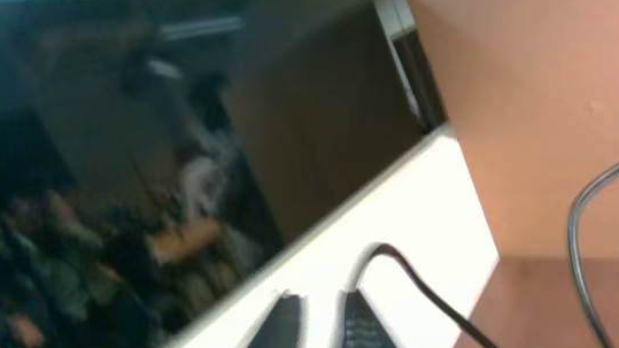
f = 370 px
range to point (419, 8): 34 inches
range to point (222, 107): 33 inches
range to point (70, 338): 23 inches
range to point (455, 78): 35 inches
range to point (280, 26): 38 inches
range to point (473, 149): 36 inches
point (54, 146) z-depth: 24 inches
